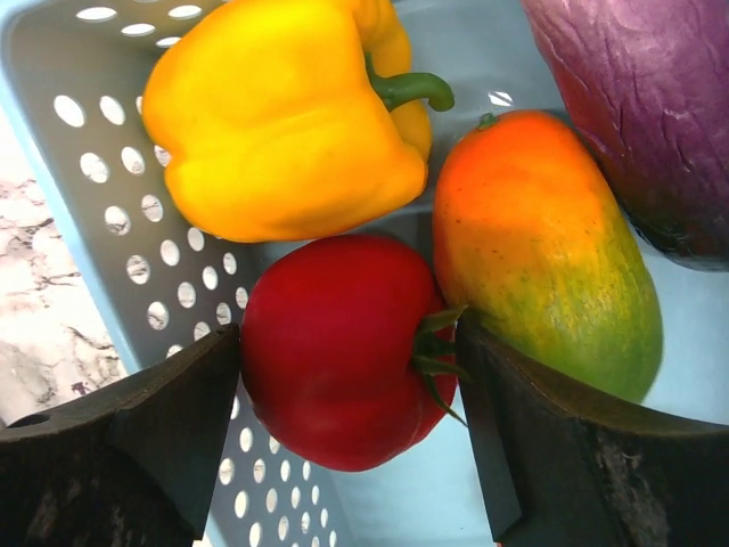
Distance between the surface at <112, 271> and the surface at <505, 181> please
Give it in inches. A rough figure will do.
4in

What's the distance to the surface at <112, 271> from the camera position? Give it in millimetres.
119mm

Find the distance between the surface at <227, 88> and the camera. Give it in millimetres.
113mm

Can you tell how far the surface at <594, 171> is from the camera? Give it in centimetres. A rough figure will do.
13cm

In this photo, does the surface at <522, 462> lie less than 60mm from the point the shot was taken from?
no

